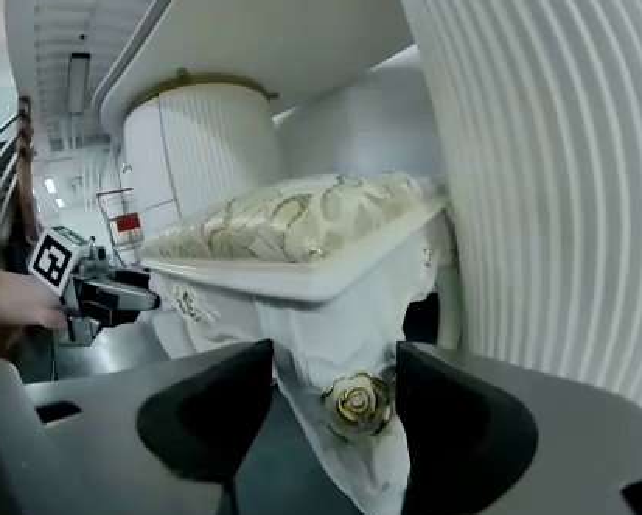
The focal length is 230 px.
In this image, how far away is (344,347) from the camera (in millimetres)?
86

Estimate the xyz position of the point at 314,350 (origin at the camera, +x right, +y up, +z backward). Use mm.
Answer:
(-2, -35, -85)

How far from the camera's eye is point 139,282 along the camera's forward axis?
0.911ft

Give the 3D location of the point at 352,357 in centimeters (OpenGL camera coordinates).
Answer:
(1.1, -3.8, -8.6)

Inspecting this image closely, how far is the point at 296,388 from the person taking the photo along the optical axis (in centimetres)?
9.2

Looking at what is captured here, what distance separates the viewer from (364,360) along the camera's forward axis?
3.50 inches

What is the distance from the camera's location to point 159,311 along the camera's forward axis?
28.4 centimetres

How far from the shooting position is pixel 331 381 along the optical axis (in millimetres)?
83

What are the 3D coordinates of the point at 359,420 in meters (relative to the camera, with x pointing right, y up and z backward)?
(0.014, -0.061, -0.078)

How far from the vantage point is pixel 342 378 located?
0.273ft

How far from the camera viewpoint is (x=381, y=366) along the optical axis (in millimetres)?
93

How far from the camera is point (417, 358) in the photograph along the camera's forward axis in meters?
0.074
